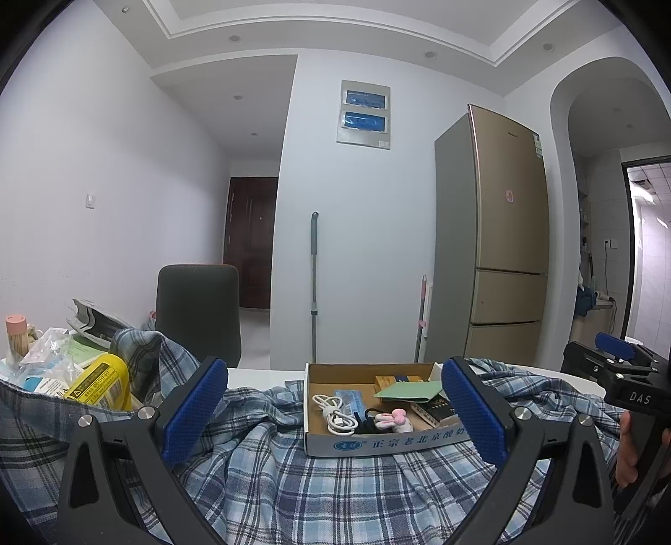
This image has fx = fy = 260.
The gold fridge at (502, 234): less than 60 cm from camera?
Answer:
no
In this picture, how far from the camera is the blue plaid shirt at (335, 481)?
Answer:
21.2 cm
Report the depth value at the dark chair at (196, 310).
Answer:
92.4 cm
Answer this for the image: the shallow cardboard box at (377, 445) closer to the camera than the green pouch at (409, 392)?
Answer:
yes
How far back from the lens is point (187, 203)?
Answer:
248.2 cm
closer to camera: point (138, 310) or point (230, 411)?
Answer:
point (230, 411)
